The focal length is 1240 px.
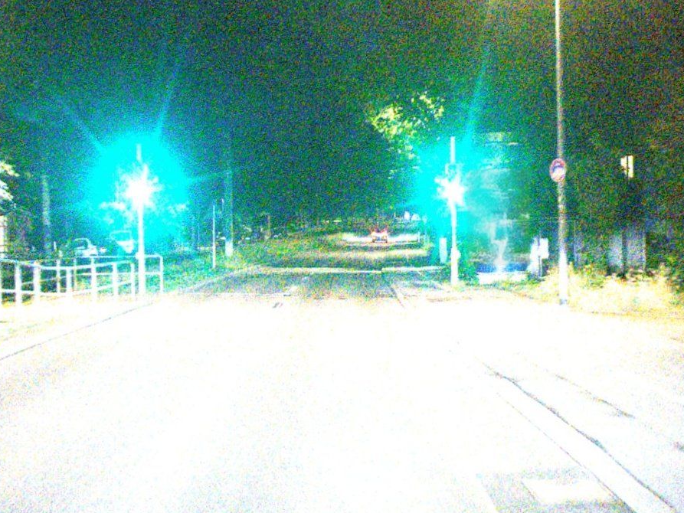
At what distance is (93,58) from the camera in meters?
64.0

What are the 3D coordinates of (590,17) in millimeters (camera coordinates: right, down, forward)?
(11274, -10334, 56064)

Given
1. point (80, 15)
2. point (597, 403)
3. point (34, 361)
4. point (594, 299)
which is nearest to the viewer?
point (597, 403)

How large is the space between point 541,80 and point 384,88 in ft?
22.0

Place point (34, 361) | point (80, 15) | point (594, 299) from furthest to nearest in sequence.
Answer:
point (80, 15) > point (594, 299) > point (34, 361)

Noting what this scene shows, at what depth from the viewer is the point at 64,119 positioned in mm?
64021

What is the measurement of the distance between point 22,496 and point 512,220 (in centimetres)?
2878

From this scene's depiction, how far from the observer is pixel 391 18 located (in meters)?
53.8

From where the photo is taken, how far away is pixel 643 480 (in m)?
7.76

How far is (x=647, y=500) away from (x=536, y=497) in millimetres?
687

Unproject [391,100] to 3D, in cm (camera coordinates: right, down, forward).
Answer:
(210, -624, 5190)

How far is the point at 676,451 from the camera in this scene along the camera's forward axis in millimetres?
8608

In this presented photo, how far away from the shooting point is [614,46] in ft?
182

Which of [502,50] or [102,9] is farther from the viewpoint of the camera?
[102,9]

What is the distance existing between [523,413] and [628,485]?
11.2 feet

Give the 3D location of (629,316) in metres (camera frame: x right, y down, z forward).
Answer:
(4.92, 0.98, 21.23)

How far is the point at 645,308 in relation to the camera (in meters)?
23.1

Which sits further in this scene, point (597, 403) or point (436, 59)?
point (436, 59)

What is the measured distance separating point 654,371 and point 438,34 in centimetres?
4034

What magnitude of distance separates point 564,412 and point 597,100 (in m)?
46.7

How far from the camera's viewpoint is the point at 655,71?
198 ft

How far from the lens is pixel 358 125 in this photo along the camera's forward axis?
55.0 m

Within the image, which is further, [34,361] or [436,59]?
[436,59]
